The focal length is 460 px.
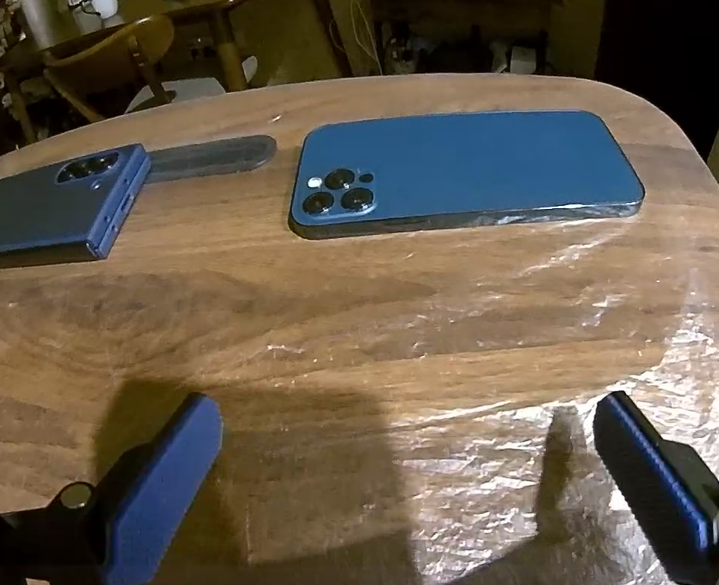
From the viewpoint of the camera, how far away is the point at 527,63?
1196 mm

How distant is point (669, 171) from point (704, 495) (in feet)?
0.513

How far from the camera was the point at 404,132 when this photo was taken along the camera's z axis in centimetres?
19.1

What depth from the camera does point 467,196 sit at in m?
0.162

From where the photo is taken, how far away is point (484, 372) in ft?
0.416

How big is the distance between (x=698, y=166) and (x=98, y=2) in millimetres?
1428

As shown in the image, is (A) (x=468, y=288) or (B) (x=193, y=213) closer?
(A) (x=468, y=288)

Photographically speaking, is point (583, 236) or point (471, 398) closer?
point (471, 398)

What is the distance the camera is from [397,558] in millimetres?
100

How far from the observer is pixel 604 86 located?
0.684 ft

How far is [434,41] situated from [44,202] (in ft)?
4.673

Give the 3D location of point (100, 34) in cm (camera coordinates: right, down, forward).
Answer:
(-69.5, -64.6, 91.7)

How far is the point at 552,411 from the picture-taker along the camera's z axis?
0.116 metres

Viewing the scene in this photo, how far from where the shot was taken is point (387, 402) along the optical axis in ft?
0.416

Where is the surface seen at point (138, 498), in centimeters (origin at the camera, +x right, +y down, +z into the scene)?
(-4.3, 3.9, 7.4)

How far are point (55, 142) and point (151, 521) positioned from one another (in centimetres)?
30.2

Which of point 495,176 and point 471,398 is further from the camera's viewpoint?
point 495,176

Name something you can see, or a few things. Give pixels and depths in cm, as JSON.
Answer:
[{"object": "blue phone", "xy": [471, 174], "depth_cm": 16.9}, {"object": "dark flat strip", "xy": [210, 156], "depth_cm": 21.3}]
